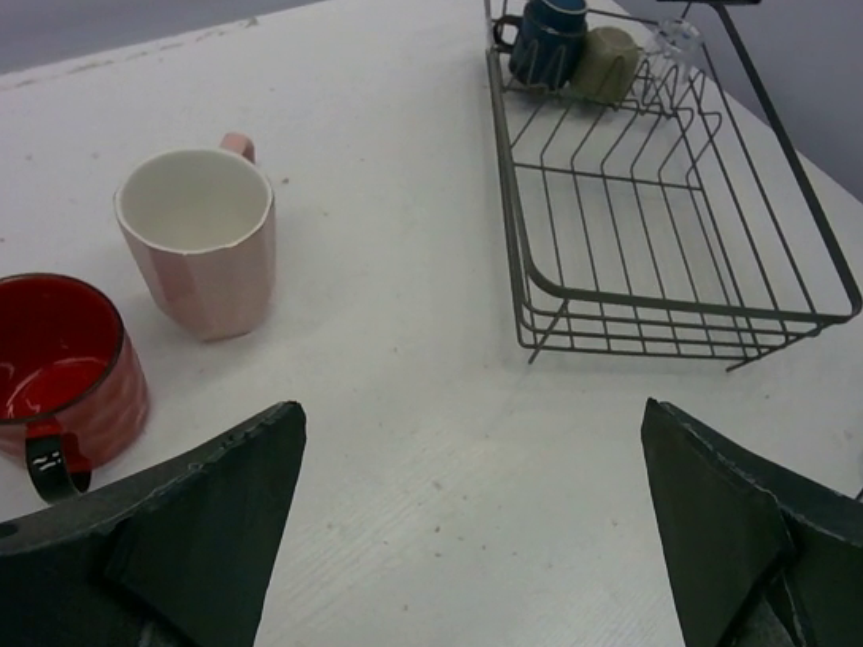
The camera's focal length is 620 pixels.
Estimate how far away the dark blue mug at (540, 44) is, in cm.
60.0
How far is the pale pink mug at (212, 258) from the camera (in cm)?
38.2
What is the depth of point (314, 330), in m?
0.446
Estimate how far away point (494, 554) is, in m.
0.394
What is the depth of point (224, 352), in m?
0.421
